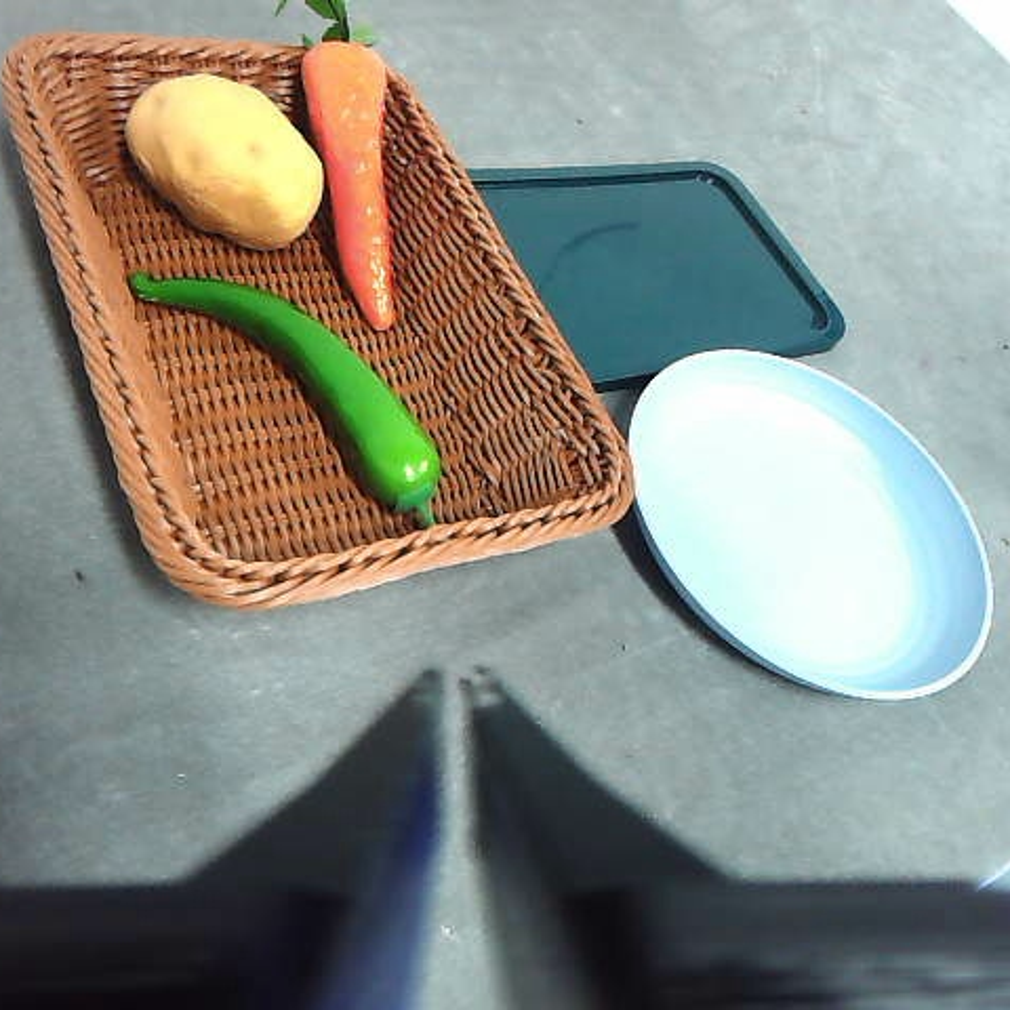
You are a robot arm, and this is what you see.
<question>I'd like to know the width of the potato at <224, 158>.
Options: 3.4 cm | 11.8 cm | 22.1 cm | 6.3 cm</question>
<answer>6.3 cm</answer>
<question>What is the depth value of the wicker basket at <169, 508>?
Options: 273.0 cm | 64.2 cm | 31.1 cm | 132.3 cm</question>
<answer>31.1 cm</answer>
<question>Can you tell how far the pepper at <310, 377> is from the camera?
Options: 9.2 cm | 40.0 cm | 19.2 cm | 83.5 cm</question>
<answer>40.0 cm</answer>
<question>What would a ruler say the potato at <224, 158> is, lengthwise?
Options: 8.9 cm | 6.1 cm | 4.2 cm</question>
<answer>8.9 cm</answer>
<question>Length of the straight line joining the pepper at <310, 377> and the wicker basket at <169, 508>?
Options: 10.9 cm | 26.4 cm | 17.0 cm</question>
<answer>10.9 cm</answer>
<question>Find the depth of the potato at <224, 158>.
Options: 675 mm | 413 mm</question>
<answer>413 mm</answer>
